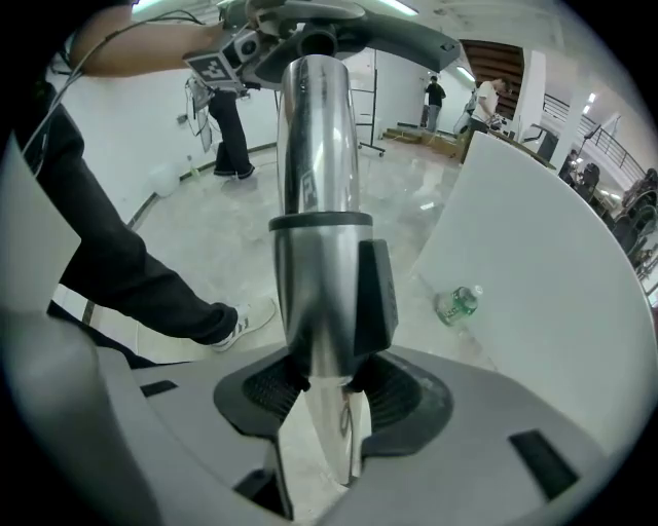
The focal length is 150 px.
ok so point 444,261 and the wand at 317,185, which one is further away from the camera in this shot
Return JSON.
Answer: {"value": "point 444,261"}
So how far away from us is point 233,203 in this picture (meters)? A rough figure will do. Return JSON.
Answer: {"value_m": 1.08}
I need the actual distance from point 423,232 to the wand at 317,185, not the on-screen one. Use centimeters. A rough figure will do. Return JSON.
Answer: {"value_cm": 93}
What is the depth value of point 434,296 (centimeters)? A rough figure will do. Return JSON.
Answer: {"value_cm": 57}
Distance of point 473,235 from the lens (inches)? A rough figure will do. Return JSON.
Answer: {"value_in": 14}
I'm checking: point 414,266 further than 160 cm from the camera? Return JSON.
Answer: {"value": false}
